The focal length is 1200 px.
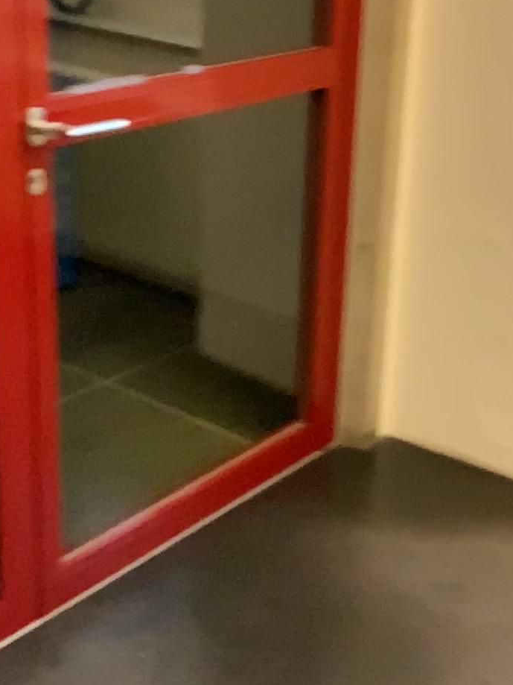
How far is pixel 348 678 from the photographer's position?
240cm

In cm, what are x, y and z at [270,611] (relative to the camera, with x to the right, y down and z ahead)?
(3, 57, 260)

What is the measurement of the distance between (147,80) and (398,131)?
30.7 inches

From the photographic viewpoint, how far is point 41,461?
2409 mm

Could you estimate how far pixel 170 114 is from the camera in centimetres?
236

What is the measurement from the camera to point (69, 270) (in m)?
4.25

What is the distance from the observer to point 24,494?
242cm

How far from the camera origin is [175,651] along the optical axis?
8.10 feet

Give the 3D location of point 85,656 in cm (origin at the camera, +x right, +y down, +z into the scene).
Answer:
(-34, 62, 245)

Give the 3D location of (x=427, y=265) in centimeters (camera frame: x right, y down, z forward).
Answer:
(44, -20, 309)

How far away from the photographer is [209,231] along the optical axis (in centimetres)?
368

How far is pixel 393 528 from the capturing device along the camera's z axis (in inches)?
116

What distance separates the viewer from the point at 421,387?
3212 millimetres
